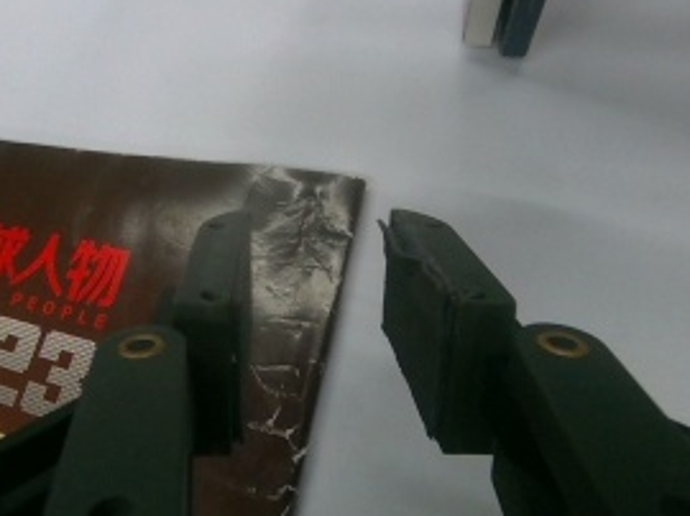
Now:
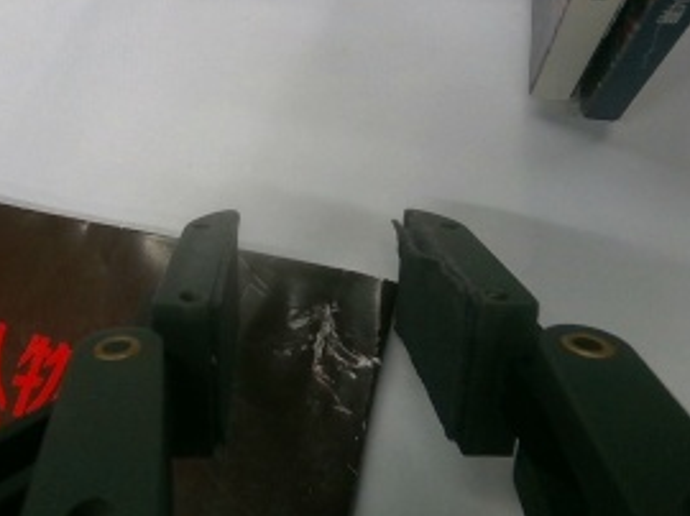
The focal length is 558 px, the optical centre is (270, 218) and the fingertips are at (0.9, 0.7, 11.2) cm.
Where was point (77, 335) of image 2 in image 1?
[118, 238]
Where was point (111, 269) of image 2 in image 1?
[142, 189]
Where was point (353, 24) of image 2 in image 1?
out of view
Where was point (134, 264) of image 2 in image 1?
[161, 184]
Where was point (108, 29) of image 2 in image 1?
[133, 11]
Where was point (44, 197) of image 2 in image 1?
[85, 140]
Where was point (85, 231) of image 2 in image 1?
[121, 163]
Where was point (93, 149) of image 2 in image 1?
[123, 104]
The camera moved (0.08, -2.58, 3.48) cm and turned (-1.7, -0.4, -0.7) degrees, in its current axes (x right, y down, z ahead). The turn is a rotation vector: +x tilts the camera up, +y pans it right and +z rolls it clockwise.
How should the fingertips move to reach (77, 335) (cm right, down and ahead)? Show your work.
Same point in image 1: (118, 238)
Lens distortion: small
Without the rotation = (118, 238) rotated by (1.7, 0.4, 0.7) degrees = (122, 220)
Shift in y = 220 - 335 = -115 px
Pixels from centre = 220 - 218 = 2 px
Depth = (focal length * move down - pixels from centre * move ahead) / shift = (558 * (-2.58) - 2 * 3.48) / (-115) = (-1439.64 - 6.96) / (-115) = -1446.6 / (-115) = 12.6 cm
Right of the camera = (x - centre x) * depth / focal length = (77 - 270) * 12.6 / 558 = -4.4 cm
Down from the camera = (y - centre y) * depth / focal length = (335 - 218) * 12.6 / 558 = 2.6 cm
From the fingertips = (right, down, depth) - fingertips = (-4.4, 2.6, 12.6) - (0.9, 0.7, 11.2) = (-5.3, 1.9, 1.4) cm
Between the fingers? no
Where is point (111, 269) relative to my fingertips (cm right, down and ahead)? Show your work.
Same point in image 1: (142, 189)
Lens distortion: small
Without the rotation = (142, 189) rotated by (1.7, 0.4, 0.7) degrees = (146, 171)
Shift in y = 171 - 269 = -98 px
Pixels from centre = 171 - 218 = -47 px
Depth = (focal length * move down - pixels from centre * move ahead) / shift = (558 * (-2.58) - (-47) * 3.48) / (-98) = (-1439.64 - (-163.56)) / (-98) = -1276.08 / (-98) = 13.0 cm
Right of the camera = (x - centre x) * depth / focal length = (111 - 270) * 13.0 / 558 = -3.7 cm
Down from the camera = (y - centre y) * depth / focal length = (269 - 218) * 13.0 / 558 = 1.2 cm
From the fingertips = (right, down, depth) - fingertips = (-3.7, 1.2, 13.0) - (0.9, 0.7, 11.2) = (-4.6, 0.5, 1.8) cm
Between the fingers? no
